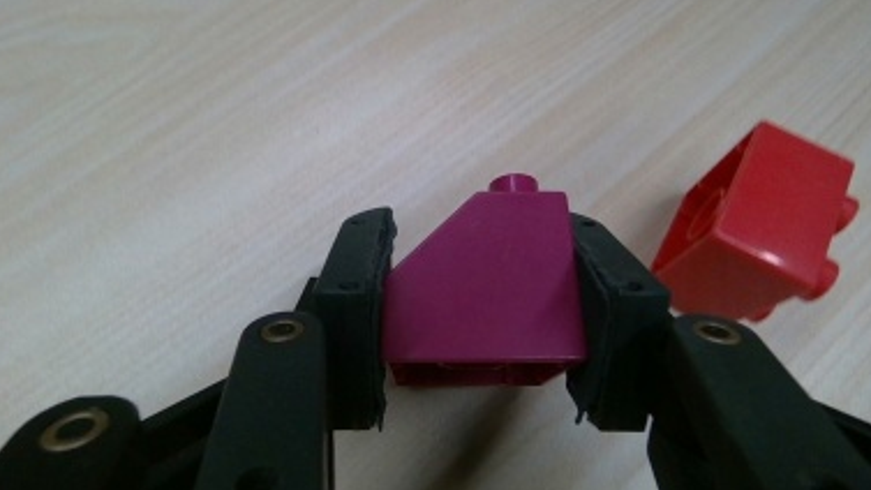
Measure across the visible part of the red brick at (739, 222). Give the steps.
True span: about 3.8 cm
Endpoints: (684, 196), (838, 270)
Apparent span = sqrt((838 - 684)^2 + (270 - 196)^2) = 171 px
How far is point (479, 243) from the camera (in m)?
0.092
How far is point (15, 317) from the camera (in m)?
0.114
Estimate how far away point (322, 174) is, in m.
0.131
